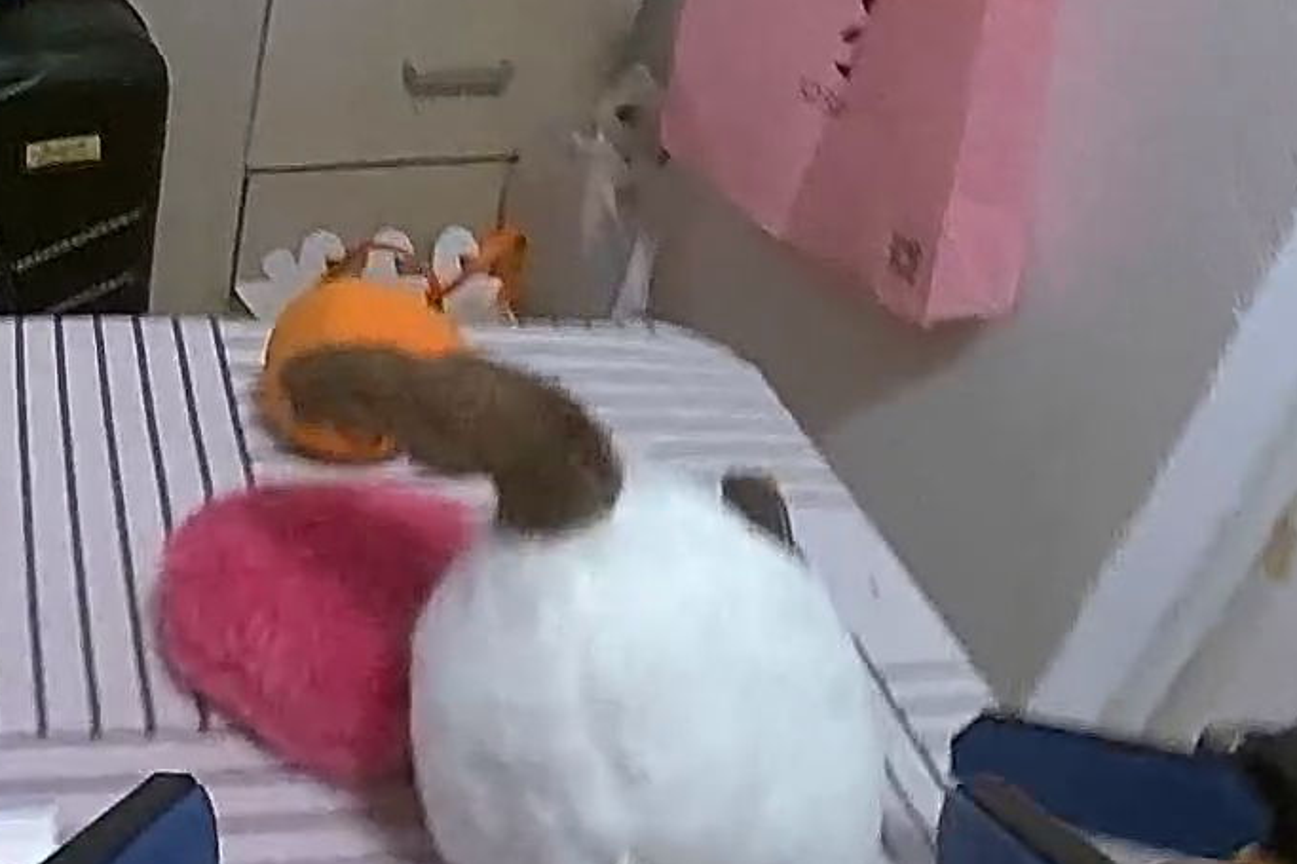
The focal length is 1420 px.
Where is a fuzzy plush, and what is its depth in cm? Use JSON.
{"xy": [291, 625], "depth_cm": 24.2}
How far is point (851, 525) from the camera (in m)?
0.359
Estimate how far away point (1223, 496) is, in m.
0.815
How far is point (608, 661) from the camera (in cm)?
19.6
